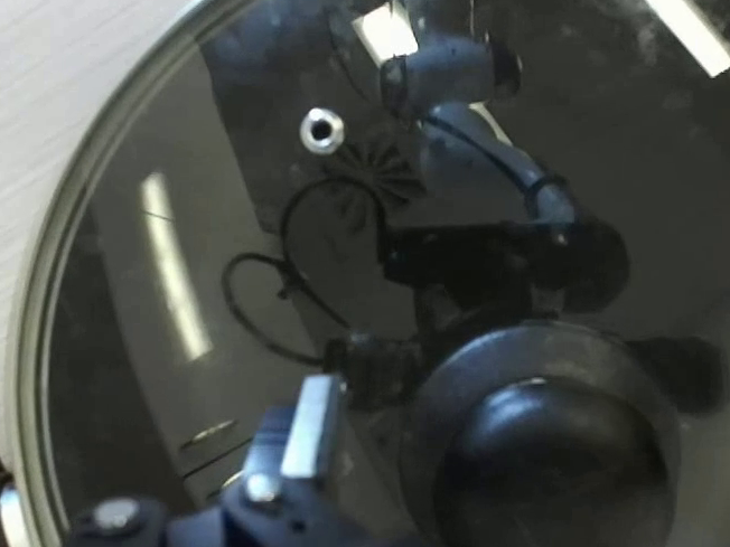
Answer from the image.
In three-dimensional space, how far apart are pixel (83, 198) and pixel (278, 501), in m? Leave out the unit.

0.124

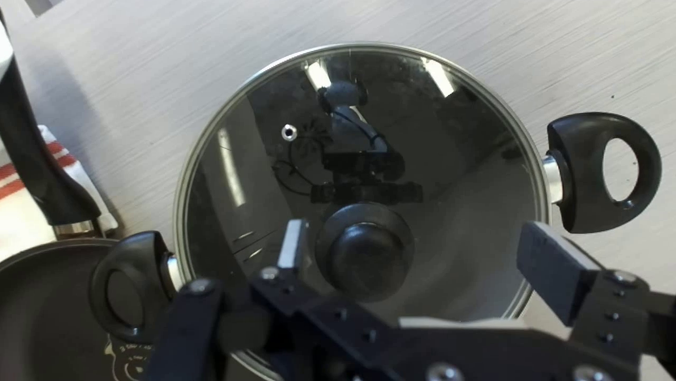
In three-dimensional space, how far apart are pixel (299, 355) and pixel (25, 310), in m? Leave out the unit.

0.419

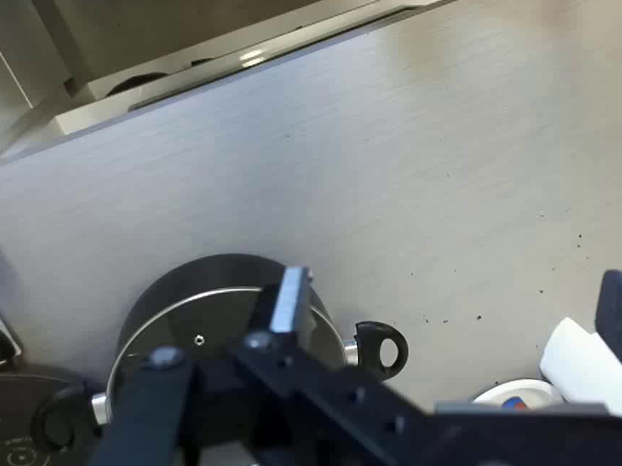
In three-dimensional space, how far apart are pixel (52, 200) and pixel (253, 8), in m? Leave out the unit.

1.082

